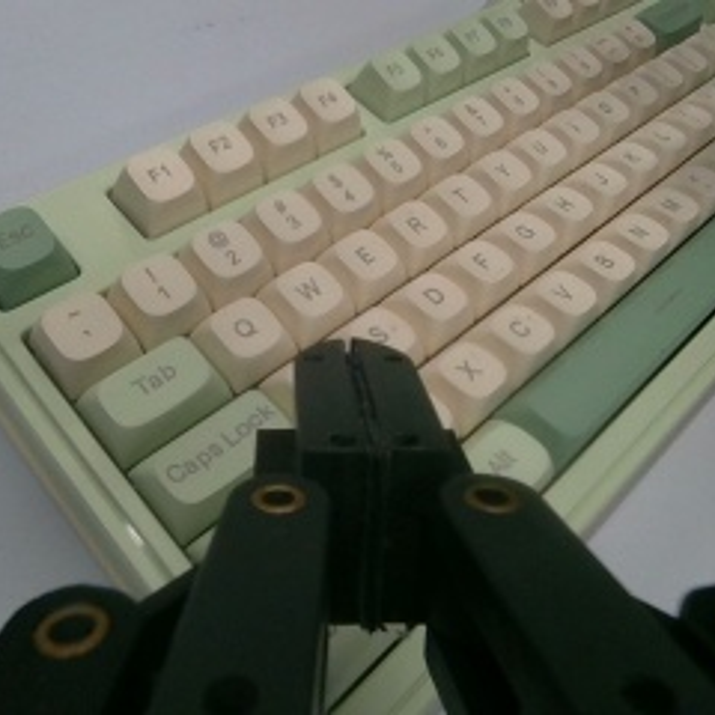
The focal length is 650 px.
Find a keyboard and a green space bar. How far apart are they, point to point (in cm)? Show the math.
Keyboard: pixel (546, 204), depth ≈ 17.9 cm
Green space bar: pixel (567, 403), depth ≈ 14.3 cm
Difference across the image ≈ 5.4 cm
Depth difference = 17.9 - 14.3 = 3.6 cm
Distance = √(difference across the image² + depth difference²) = √(5.4² + 3.6²) = 6.5 cm
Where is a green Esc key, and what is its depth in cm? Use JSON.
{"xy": [19, 260], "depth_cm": 13.8}
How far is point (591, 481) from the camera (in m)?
0.138
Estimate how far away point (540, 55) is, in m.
0.230
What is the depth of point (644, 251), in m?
0.172
